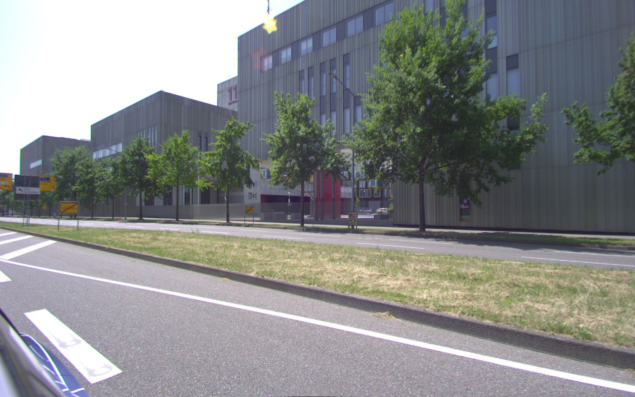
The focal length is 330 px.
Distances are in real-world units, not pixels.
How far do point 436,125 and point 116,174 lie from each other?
41416 millimetres

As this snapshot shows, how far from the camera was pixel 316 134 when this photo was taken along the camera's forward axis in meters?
27.1

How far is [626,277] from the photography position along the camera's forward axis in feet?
18.1

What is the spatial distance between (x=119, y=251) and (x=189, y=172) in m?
29.9

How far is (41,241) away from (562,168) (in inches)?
1156

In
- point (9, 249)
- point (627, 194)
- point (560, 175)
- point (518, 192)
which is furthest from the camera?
point (518, 192)

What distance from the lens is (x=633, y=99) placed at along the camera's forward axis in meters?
13.0

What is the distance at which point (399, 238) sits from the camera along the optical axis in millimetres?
18119

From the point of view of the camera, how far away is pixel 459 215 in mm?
24943

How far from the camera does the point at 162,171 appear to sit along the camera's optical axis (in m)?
39.5

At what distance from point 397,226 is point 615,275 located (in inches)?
888

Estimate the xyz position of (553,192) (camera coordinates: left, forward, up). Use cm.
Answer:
(-1551, 2121, 33)

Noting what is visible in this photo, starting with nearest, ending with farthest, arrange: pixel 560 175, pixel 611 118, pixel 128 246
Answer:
pixel 128 246 < pixel 611 118 < pixel 560 175

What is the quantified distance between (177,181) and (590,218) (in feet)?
118

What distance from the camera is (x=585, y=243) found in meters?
13.9

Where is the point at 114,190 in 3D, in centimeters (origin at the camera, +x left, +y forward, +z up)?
(3079, 5124, 113)

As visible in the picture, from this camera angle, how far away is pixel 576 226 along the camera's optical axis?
2043 centimetres

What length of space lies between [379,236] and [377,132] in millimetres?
6105

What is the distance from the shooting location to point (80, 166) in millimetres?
63827

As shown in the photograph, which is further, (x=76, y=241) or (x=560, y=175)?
(x=560, y=175)

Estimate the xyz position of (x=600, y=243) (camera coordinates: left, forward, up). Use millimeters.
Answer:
(-11960, 13727, -1872)

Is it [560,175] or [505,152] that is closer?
[505,152]

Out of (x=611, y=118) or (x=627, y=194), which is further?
(x=627, y=194)
